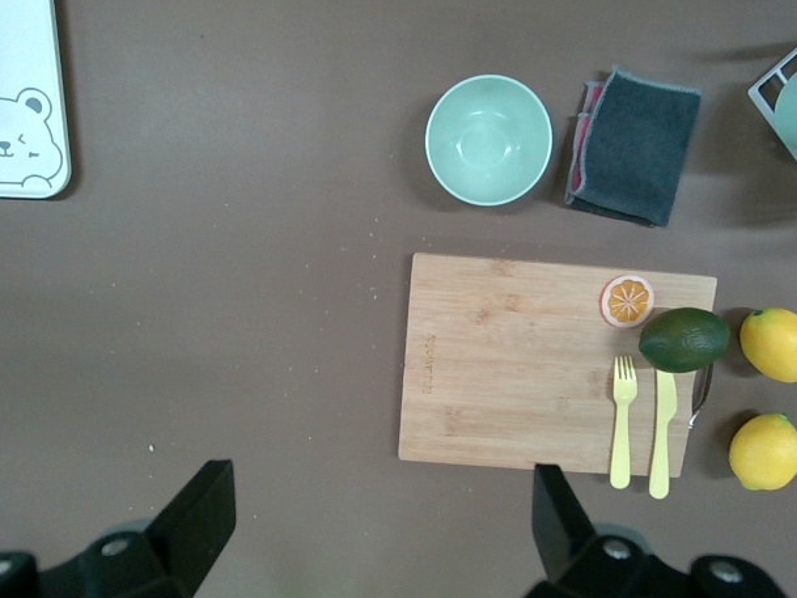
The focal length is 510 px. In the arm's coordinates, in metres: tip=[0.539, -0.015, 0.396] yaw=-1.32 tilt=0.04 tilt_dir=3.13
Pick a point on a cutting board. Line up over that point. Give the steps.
Cutting board: pixel (524, 363)
Spot straight below the gripper: (412, 290)
Error right in the image ≈ 0.121 m
Error up in the image ≈ -0.083 m
Image right, in the arm's axes = (cos(yaw), sin(yaw)) = (cos(-1.32), sin(-1.32)) = (0.248, -0.969)
Image up, in the arm's axes = (-sin(yaw), cos(yaw)) = (0.969, 0.248)
Move = error right × image right + error up × image up = 0.121 × (0.248, -0.969) + (-0.083) × (0.969, 0.248) = (-0.050, -0.138) m
New position = tip + move = (0.539, -0.015) + (-0.050, -0.138) = (0.489, -0.153) m
Distance to move = √((-0.050)² + (-0.138)²) = 0.147 m
Lined up before moving (within 0.02 m)? 0.147 ≥ 0.02, so no
